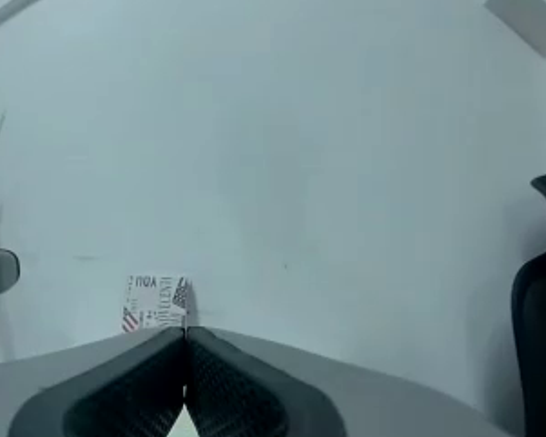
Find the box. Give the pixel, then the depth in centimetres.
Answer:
column 162, row 298, 62.9 centimeters
